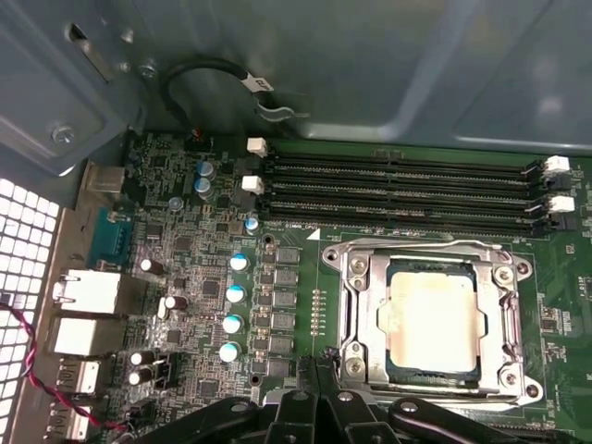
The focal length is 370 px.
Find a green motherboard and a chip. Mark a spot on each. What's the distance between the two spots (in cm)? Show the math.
Green motherboard: at (194, 240), depth ≈ 18.8 cm
Chip: at (280, 344), depth ≈ 16.8 cm
Offset across the image ≈ 6.5 cm
Depth offset = 18.8 - 16.8 = 2.0 cm
Straight-line distance = sqrt(offset across the image^2 + depth offset^2) = sqrt(6.5^2 + 2.0^2) = 6.8 cm
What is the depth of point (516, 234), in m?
0.184
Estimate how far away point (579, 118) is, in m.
0.167
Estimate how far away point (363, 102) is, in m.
0.172
